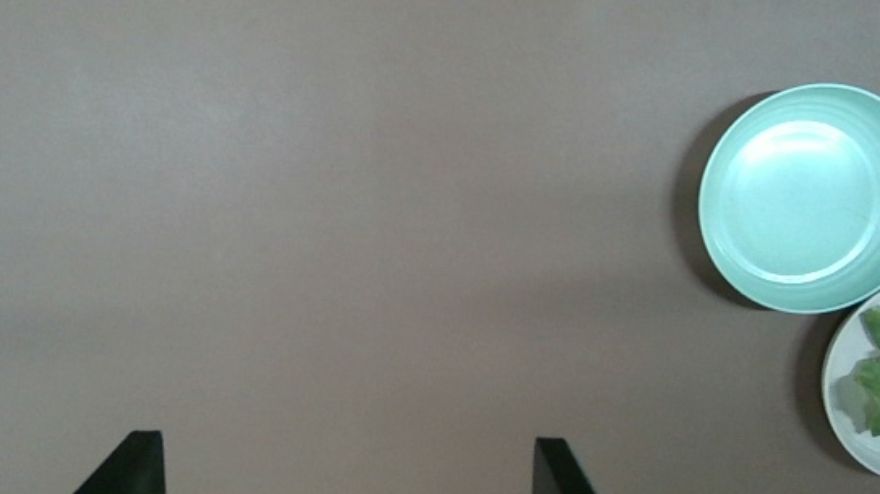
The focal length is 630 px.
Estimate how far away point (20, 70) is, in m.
0.559
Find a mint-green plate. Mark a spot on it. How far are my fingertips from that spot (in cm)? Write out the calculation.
Where the fingertips would meet: pixel (349, 467), depth ≈ 16.4 cm
Mint-green plate: pixel (799, 203), depth ≈ 55.5 cm
Forward = object depth - fingertip depth = 55.5 - 16.4 = 39.1 cm
Right of the fingertips ≈ 37.6 cm
Down from the fingertips ≈ -8.6 cm
Distance = √(forward² + right² + down²) = √(39.1² + 37.6² + (-8.6)²) = 54.9 cm
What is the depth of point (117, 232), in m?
0.575
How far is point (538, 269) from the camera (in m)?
0.573
